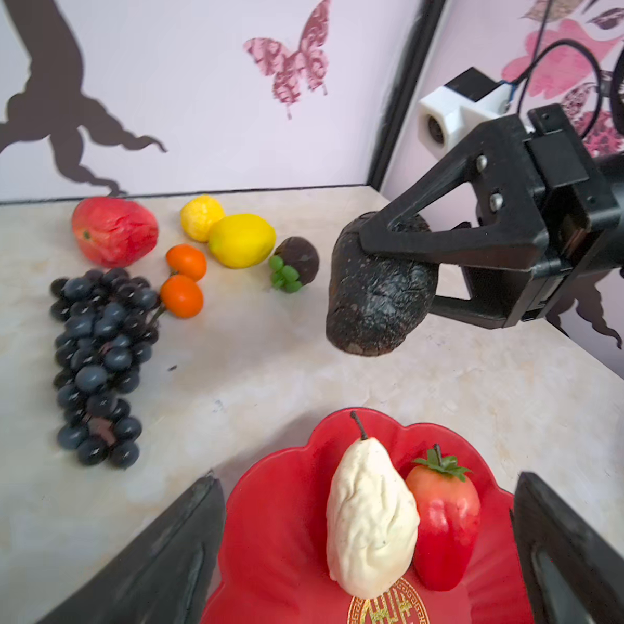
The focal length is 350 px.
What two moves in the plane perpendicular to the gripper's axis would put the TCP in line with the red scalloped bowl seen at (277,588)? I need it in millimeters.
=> left 55; down 167
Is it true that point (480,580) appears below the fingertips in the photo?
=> Yep.
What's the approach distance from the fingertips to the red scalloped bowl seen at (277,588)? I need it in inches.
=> 2.3
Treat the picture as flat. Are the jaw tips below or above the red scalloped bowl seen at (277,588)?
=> Above.
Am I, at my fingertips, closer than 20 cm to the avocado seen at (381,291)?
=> Yep.
